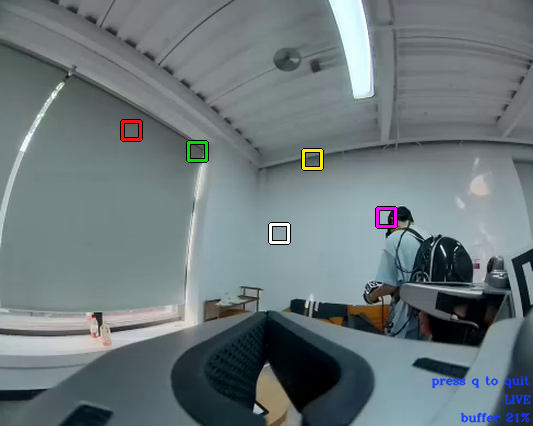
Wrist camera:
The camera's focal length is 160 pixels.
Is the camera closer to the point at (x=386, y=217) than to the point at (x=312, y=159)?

yes

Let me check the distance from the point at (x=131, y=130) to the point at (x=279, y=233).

2.47 metres

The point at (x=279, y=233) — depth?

2.74 metres

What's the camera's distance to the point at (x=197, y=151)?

2.20 metres

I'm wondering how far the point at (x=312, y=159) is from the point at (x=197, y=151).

1.85 metres

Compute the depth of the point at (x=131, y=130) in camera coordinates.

1.40 metres

